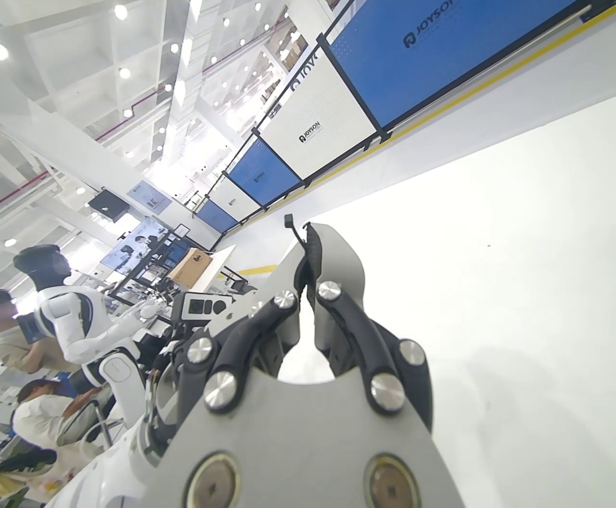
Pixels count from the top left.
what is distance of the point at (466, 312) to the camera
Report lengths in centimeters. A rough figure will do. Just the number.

25

